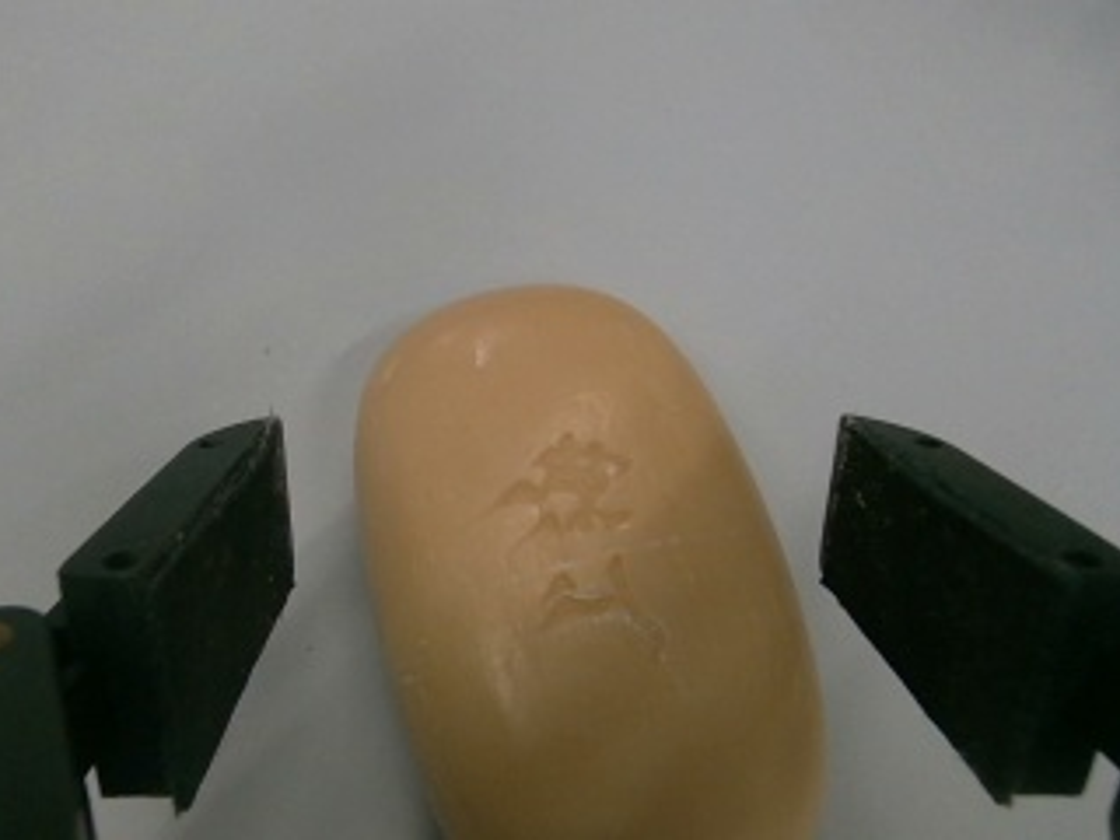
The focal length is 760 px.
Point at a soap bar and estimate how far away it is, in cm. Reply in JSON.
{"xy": [600, 659], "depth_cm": 9.3}
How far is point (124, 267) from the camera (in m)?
0.14
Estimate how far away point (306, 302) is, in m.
0.14
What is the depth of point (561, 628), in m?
0.09
